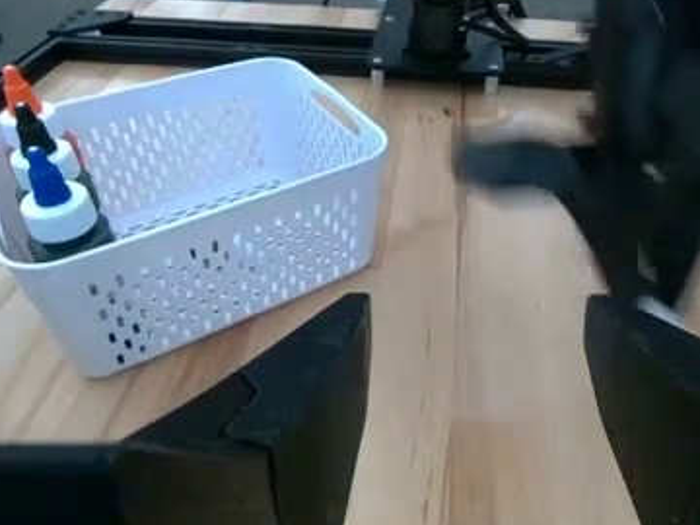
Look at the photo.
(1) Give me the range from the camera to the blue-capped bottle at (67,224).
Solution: The depth is 26.5 cm.
